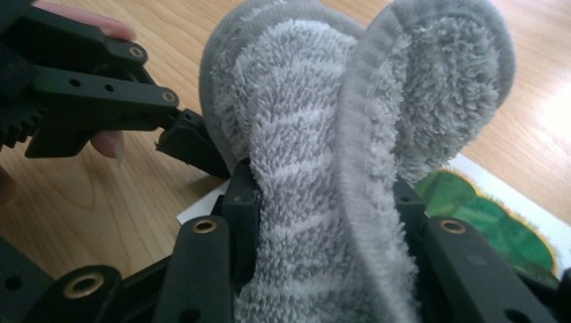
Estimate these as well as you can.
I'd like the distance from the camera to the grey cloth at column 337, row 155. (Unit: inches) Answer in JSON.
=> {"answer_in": 2.7}
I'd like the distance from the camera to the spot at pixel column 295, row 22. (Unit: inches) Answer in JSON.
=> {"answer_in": 3.3}
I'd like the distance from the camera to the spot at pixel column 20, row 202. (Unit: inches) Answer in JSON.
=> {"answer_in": 5.4}
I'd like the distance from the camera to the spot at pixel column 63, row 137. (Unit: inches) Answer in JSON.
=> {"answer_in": 4.5}
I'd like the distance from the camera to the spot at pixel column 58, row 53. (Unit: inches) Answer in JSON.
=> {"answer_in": 3.9}
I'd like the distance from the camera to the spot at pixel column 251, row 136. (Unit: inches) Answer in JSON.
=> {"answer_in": 3.2}
